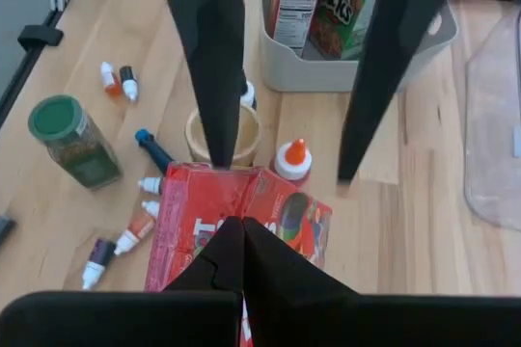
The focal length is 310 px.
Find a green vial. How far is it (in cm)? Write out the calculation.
Location: (62, 126)
Endpoints: (54, 160), (96, 127)
Span in pixels = √((96 − 54)² + (160 − 127)²) = 53 px
Actual span ≈ 4.6 cm
Distance = focal length × actual span ÷ span in pixels = 310 × 4.6 ÷ 53 = 26.9 cm
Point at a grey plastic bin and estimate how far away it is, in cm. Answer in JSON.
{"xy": [291, 73], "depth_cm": 35.4}
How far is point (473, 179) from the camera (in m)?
0.33
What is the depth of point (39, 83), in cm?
40.7
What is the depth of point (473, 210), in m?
0.32
